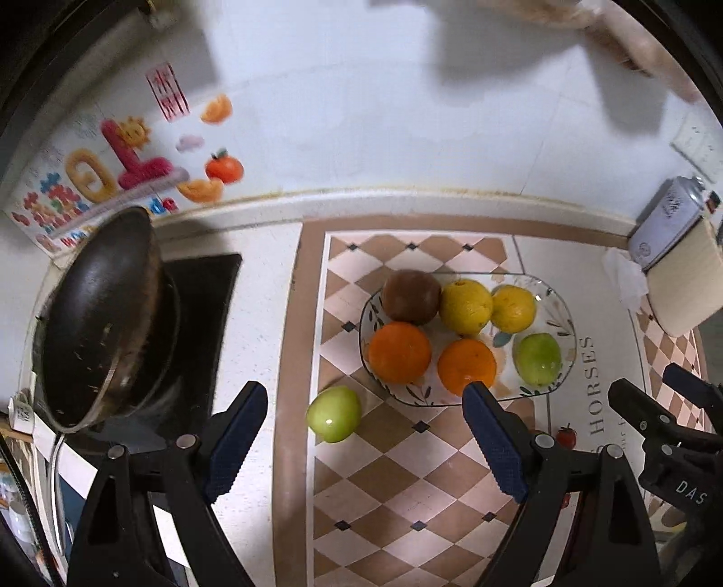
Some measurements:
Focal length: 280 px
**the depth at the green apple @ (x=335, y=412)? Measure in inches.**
9.7

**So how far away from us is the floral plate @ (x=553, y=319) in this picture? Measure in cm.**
30.1

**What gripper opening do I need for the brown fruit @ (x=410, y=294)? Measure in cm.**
6.0

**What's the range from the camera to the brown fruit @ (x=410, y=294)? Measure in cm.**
26.8

